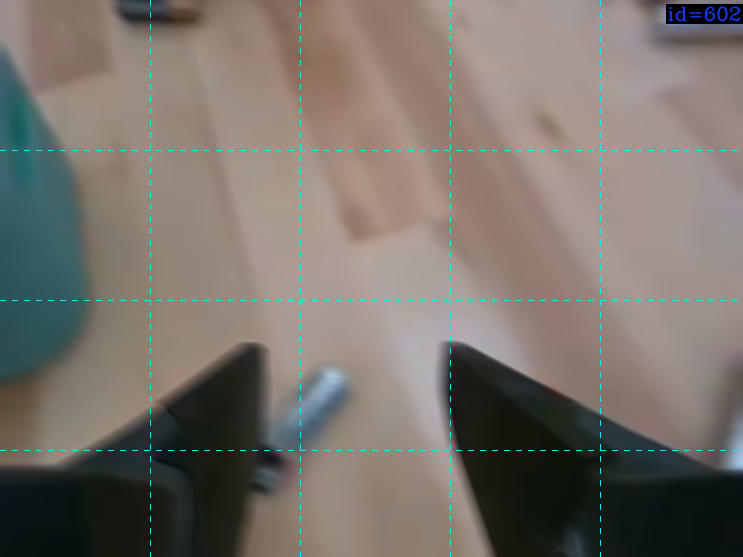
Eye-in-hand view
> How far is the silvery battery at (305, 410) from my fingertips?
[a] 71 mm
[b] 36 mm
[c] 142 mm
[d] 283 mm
a
